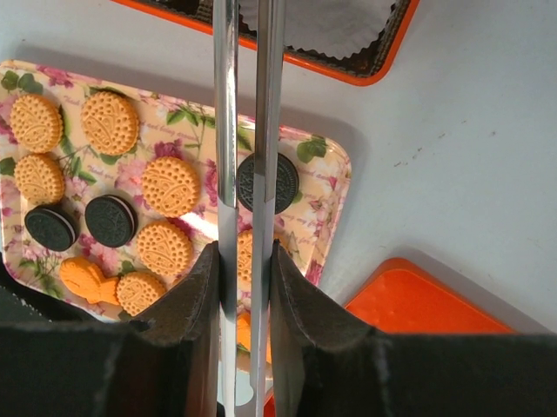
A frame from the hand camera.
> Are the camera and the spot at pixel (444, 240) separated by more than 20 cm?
yes
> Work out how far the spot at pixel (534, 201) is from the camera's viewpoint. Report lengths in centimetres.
24.8 cm
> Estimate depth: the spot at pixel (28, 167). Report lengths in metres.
0.308 m
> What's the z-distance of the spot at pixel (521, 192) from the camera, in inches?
9.8 in
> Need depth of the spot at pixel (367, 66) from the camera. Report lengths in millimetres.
211 mm
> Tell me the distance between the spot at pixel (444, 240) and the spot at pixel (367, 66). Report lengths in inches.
5.2 in
